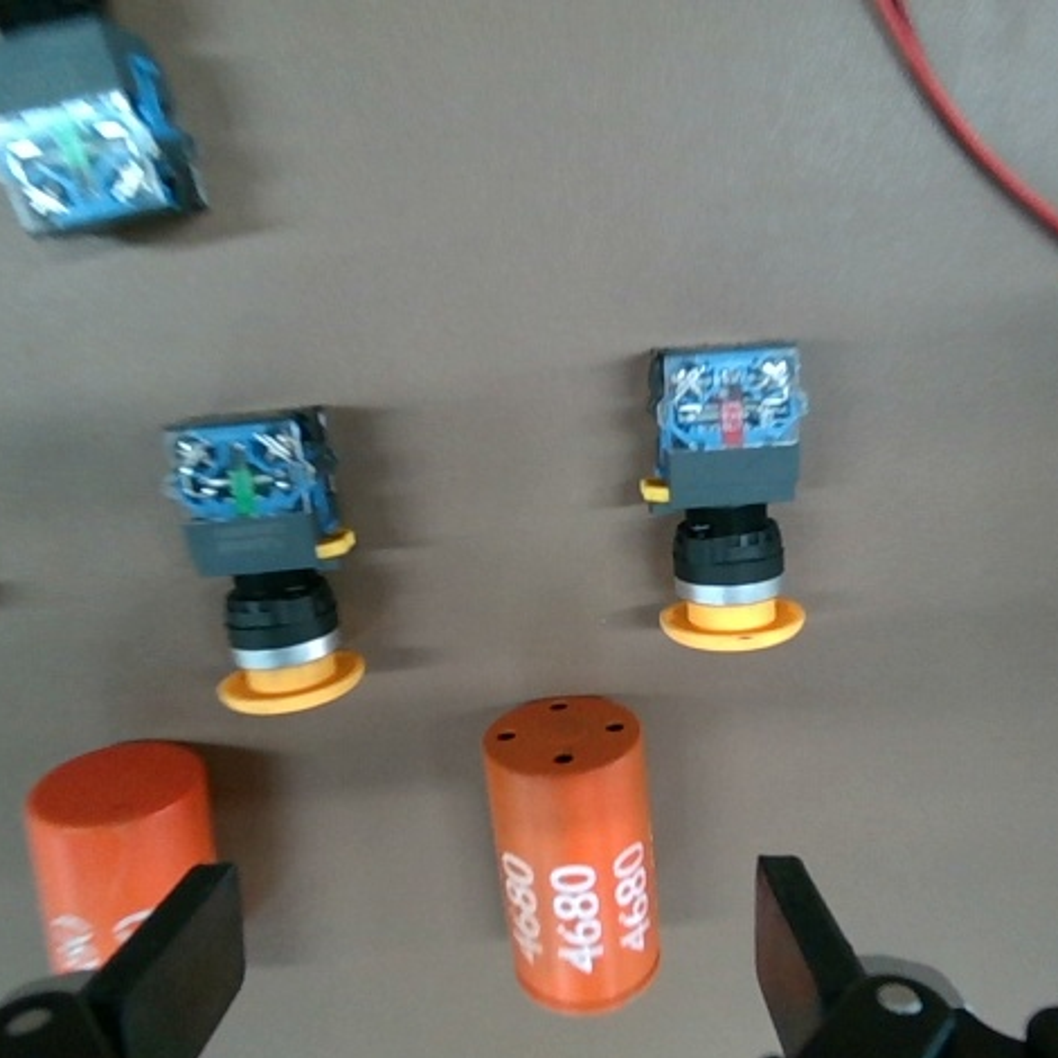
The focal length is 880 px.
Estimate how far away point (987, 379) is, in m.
0.237
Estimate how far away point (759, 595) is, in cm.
22.5
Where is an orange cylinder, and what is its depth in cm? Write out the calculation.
Position in the image: (563, 759)
Opposite edges: (556, 697), (596, 1012)
Size in pixels = sqrt((596 - 556)**2 + (1012 - 697)**2) = 318 px
Actual size ~ 8.9 cm
Distance = focal length * actual size / size in pixels = 880 * 8.9 / 318 = 24.6 cm
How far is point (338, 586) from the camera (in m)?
0.253
